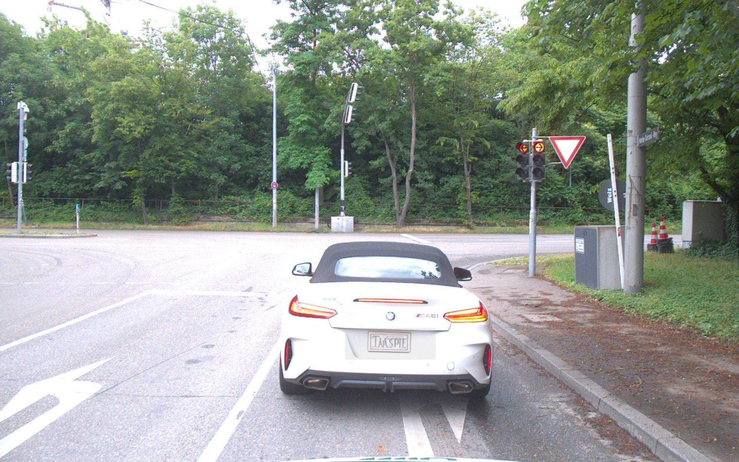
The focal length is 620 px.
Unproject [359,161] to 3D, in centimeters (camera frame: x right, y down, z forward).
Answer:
(-115, -441, 4391)

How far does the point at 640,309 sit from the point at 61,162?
43129 mm

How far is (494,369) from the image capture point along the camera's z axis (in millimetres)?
4835

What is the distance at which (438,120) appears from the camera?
135ft

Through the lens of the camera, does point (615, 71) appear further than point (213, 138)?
No

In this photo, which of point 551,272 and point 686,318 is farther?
point 551,272

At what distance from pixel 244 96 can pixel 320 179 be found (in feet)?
26.2

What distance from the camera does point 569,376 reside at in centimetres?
615

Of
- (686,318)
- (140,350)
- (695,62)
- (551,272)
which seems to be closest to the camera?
(695,62)

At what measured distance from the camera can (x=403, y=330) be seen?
4766 mm

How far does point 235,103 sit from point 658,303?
36775 mm

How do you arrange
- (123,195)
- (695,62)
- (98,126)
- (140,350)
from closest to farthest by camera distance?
1. (695,62)
2. (140,350)
3. (98,126)
4. (123,195)

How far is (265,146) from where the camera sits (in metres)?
42.1

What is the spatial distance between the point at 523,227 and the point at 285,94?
696 inches

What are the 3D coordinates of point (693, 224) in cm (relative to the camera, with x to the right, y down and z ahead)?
(1008, -9, 1970)

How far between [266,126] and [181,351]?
40170mm

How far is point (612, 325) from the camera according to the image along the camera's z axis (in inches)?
348

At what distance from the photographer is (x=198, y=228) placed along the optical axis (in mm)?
38933

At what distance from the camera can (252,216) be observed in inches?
1607

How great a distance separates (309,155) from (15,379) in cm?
3556

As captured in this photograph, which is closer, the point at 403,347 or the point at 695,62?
the point at 403,347

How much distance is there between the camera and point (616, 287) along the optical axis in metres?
12.2

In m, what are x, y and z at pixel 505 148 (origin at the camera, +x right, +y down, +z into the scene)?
(8.85, -5.09, 42.12)
